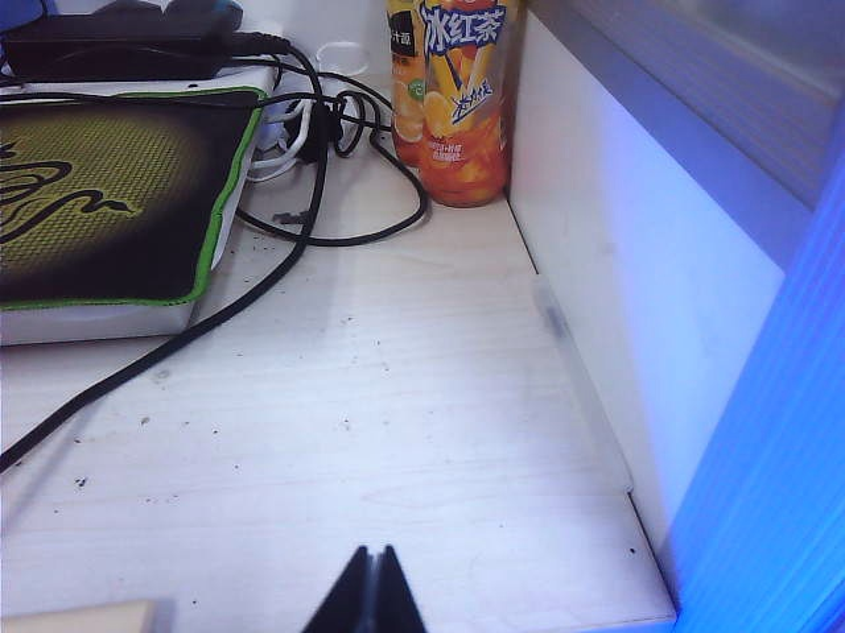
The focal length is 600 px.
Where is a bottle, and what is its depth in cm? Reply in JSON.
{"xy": [468, 32], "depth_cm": 36.2}
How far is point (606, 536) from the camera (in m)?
0.235
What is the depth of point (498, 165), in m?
0.427
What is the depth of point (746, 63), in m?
0.171
